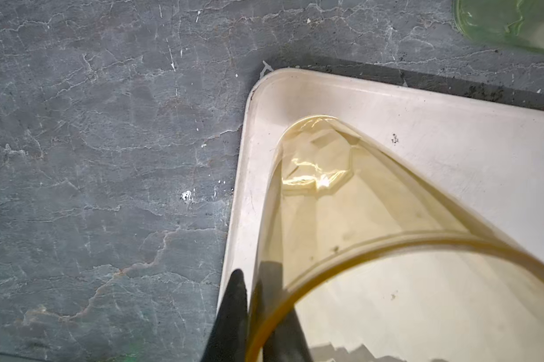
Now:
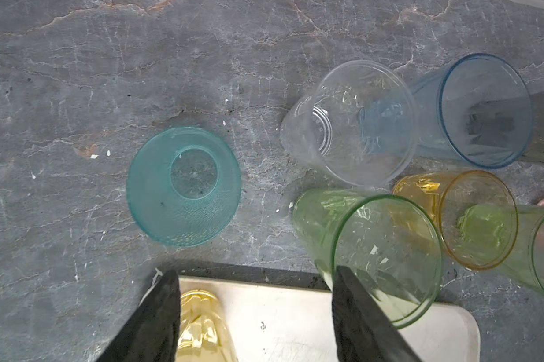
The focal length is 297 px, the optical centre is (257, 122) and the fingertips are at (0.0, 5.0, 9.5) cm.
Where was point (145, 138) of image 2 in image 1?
out of view
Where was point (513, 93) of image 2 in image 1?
out of view
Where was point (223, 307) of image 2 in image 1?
[345, 112]
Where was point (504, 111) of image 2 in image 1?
out of view
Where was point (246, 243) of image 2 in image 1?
[381, 36]
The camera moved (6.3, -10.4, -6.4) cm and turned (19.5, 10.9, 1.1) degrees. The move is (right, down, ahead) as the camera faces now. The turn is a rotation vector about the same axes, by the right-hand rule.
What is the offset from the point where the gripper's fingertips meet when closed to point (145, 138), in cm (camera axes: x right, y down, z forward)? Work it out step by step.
Same point in image 1: out of view, so can't triangulate
Depth ~ 31.6 cm
Right of the camera = (x - centre x) * depth / focal length = (145 - 257) * 31.6 / 297 = -11.9 cm
Down from the camera = (y - centre y) * depth / focal length = (138 - 122) * 31.6 / 297 = 1.7 cm
Offset = (right, down, depth) - fingertips = (-11.9, 1.7, 31.6) - (0.0, 5.0, 9.5) = (-11.9, -3.3, 22.1) cm
If I closed now, would that point be between the fingertips? no
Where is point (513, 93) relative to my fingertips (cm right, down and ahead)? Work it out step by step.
Same point in image 1: out of view, so can't triangulate
Depth ~ 23.9 cm
Right of the camera ~ 20.7 cm
Down from the camera ~ -2.1 cm
Offset = (right, down, depth) - fingertips = (20.7, -2.1, 23.9) - (0.0, 5.0, 9.5) = (20.7, -7.1, 14.4) cm
If I closed now, would that point be between the fingertips? no
